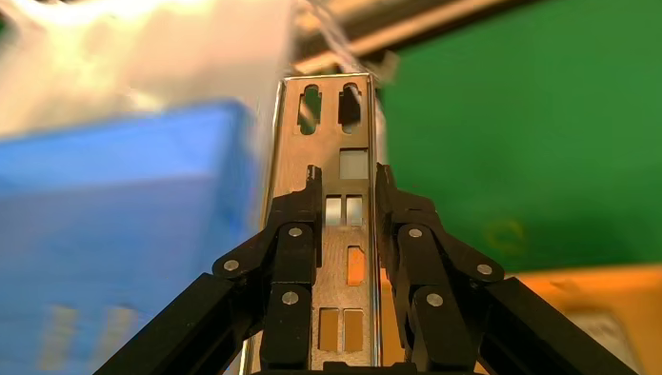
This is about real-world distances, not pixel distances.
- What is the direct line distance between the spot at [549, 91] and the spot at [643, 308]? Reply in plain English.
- My estimate is 33 centimeters.
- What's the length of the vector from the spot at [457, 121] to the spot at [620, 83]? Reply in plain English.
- Around 22 centimeters.
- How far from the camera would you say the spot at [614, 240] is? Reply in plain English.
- Depth: 46 centimeters.
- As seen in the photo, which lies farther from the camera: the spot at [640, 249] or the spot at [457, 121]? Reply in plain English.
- The more distant is the spot at [457, 121].
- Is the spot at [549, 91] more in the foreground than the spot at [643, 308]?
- No.
